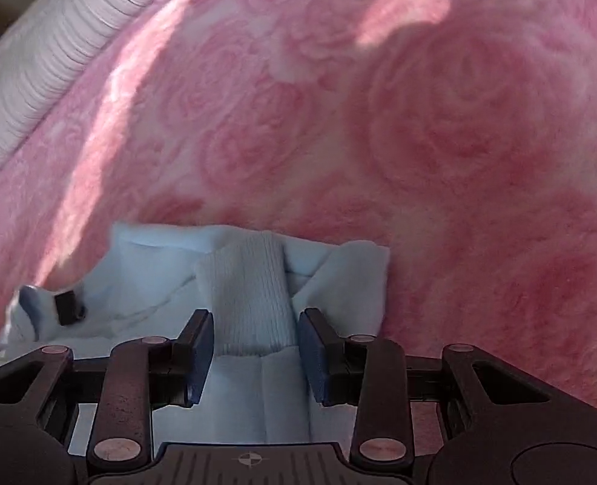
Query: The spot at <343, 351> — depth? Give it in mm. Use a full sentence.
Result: The spot at <343, 351> appears at a camera distance of 101 millimeters.
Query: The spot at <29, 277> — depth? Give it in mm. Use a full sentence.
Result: The spot at <29, 277> appears at a camera distance of 448 millimeters.
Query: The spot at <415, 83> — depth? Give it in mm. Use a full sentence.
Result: The spot at <415, 83> appears at a camera distance of 211 millimeters.
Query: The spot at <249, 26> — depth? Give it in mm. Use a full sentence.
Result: The spot at <249, 26> appears at a camera distance of 344 millimeters.
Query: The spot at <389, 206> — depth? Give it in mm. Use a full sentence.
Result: The spot at <389, 206> appears at a camera distance of 194 millimeters.
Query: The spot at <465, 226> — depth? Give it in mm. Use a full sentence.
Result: The spot at <465, 226> appears at a camera distance of 166 millimeters.
